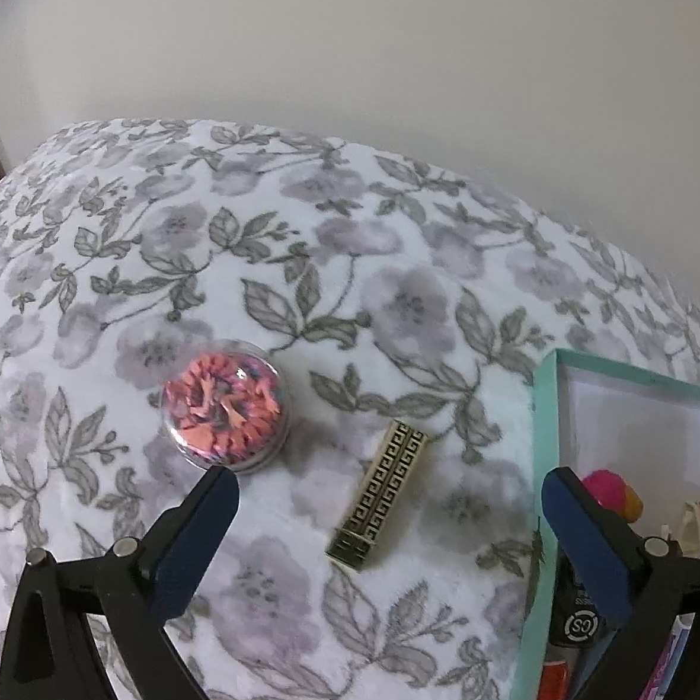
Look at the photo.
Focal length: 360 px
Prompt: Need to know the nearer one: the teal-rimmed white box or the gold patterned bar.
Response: gold patterned bar

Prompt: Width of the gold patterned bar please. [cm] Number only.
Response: 1.8

